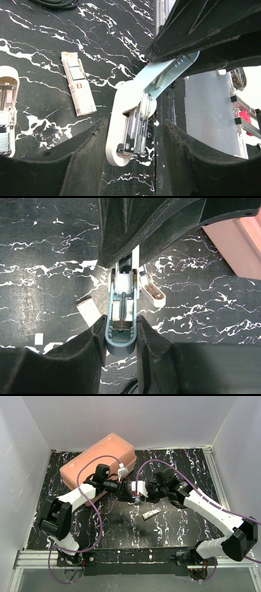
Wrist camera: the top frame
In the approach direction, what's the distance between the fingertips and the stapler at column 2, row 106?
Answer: roughly 3.9cm
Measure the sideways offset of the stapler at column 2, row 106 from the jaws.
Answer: 15.1cm to the left
